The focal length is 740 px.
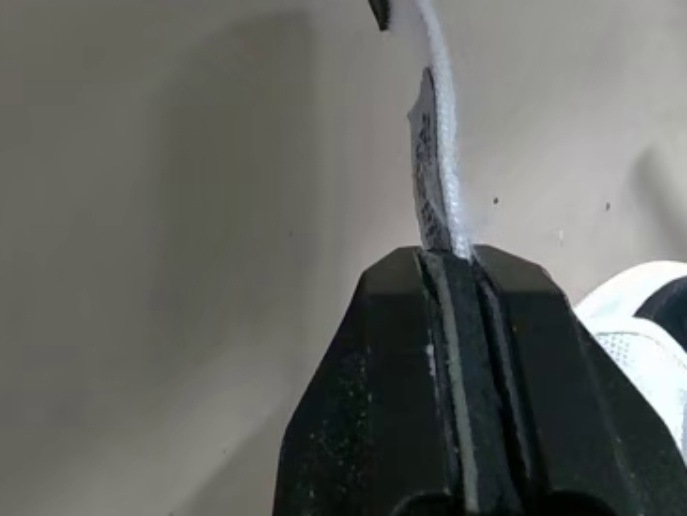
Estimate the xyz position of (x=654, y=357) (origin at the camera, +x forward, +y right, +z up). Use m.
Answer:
(0.133, 0.057, -0.018)

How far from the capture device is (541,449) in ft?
0.196

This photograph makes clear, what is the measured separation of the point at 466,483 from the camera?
0.059 metres

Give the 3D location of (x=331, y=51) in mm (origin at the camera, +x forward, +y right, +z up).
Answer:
(129, -2, 37)

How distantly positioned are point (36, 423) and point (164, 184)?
0.119ft

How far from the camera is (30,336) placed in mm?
97

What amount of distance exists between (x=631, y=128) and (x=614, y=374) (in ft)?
0.462

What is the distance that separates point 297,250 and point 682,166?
0.453 feet

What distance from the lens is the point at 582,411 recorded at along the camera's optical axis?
64 millimetres

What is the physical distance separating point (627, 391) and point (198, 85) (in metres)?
0.077

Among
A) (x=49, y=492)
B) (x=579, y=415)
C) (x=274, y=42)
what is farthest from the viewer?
(x=274, y=42)

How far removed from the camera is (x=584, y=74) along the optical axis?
181 mm

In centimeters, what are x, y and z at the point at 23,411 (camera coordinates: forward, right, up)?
(9.6, -4.0, -1.9)

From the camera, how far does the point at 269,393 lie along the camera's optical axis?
0.385ft

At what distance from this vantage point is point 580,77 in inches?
7.07

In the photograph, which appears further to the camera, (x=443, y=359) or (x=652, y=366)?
(x=652, y=366)

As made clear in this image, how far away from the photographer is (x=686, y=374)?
131mm

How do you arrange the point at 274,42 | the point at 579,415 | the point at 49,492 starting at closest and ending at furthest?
the point at 579,415 < the point at 49,492 < the point at 274,42

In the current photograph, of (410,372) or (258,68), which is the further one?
(258,68)

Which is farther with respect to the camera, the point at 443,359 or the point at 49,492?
the point at 49,492

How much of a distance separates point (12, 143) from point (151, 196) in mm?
20

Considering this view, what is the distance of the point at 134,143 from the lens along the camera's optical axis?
106 millimetres

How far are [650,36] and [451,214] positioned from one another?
0.143m
